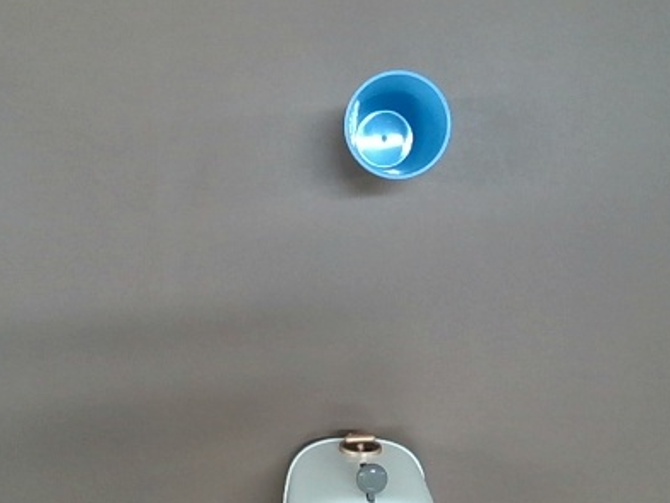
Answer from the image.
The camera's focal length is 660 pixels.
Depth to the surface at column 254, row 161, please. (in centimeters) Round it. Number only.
62
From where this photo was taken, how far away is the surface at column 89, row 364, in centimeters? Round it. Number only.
63
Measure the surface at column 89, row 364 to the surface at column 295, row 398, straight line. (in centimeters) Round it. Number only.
20
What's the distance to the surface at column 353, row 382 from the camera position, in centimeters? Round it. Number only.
64
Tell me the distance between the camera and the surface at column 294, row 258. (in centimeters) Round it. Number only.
63
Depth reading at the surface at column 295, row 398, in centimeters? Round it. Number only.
64
